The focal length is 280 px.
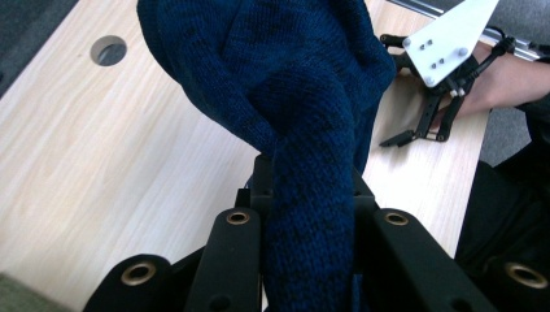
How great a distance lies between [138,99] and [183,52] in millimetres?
312

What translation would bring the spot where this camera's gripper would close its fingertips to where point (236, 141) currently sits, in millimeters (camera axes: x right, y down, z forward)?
(-58, -27, 246)

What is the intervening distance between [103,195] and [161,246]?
0.312ft

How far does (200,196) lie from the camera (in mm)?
339

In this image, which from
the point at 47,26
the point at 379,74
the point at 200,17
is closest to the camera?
the point at 200,17

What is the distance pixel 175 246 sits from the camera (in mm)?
323

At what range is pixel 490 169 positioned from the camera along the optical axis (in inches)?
19.02

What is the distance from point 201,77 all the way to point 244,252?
0.209 ft

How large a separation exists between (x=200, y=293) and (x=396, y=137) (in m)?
0.33

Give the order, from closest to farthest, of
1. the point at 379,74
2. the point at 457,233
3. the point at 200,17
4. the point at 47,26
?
1. the point at 200,17
2. the point at 379,74
3. the point at 457,233
4. the point at 47,26

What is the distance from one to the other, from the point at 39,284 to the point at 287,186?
375mm

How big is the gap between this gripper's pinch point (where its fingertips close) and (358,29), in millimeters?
72

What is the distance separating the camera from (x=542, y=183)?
0.46 meters

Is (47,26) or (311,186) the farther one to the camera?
(47,26)

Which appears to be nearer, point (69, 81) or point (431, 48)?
point (431, 48)

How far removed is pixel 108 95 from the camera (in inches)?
14.65

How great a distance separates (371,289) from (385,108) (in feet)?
1.14

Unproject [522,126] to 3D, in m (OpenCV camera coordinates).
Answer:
(0.968, -0.115, 1.095)

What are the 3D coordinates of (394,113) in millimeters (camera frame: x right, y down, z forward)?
(161, -57, 377)

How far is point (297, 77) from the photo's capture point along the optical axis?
0.09 metres

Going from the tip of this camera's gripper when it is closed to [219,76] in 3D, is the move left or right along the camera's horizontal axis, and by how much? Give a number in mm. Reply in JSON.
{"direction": "left", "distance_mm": 29}

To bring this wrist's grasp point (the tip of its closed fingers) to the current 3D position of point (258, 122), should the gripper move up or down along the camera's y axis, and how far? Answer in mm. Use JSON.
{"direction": "up", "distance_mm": 19}

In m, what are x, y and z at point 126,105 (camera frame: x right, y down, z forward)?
(-0.195, -0.066, 0.368)

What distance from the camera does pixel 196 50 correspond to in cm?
9.8

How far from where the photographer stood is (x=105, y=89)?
1.230 feet

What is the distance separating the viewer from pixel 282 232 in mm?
72

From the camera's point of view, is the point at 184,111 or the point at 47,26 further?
the point at 47,26
